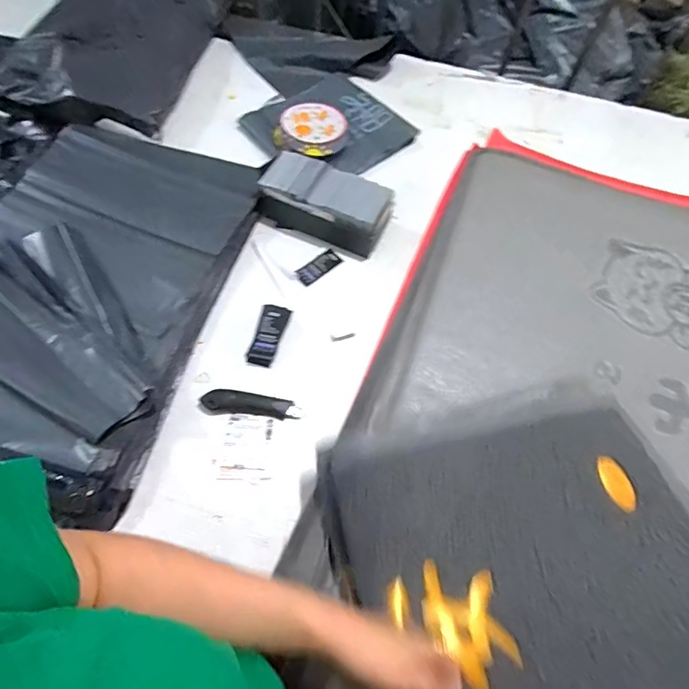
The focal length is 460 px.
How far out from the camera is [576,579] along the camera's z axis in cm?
48.7

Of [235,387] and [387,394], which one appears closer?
[387,394]

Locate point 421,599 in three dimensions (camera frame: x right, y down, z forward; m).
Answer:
(0.079, 0.263, 0.473)

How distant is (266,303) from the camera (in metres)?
0.748

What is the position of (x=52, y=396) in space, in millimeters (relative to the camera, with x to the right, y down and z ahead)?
(-408, 72, 643)

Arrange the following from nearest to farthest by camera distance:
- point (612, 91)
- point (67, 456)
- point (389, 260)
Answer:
point (67, 456), point (389, 260), point (612, 91)

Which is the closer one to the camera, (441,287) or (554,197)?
(441,287)

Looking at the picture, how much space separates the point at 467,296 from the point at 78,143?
0.770m

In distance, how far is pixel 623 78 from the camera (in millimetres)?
1506

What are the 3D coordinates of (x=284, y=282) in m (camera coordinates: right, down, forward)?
(-0.101, -0.105, 0.776)

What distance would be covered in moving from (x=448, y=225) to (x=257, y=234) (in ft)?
1.098

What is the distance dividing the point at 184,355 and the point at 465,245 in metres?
0.477

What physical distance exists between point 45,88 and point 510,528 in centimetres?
109.6

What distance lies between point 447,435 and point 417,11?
62.81 inches

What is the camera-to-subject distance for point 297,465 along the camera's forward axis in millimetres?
652

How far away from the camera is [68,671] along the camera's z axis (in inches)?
8.62

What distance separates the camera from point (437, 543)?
0.496m

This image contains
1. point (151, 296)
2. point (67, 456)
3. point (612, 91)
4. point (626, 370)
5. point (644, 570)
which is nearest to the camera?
point (644, 570)

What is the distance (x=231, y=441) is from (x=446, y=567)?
1.095 ft

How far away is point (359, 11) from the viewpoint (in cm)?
169.0

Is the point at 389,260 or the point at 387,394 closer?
the point at 387,394

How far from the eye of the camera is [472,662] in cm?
43.9

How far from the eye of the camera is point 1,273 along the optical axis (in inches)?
28.65
